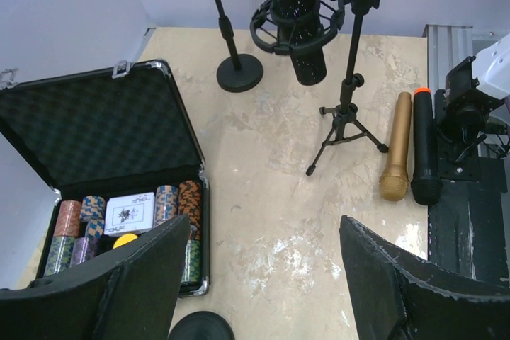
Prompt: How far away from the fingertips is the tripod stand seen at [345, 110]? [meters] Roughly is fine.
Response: around 0.40 m

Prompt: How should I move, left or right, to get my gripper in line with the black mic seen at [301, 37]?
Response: right

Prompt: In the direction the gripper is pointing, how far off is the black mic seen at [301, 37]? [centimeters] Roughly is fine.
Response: around 23 cm

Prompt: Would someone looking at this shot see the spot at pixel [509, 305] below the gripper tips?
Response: yes

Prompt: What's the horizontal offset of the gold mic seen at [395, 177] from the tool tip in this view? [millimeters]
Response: 201 mm right

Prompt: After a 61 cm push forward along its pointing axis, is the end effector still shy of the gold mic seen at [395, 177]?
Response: no

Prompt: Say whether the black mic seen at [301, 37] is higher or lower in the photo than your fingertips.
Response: higher

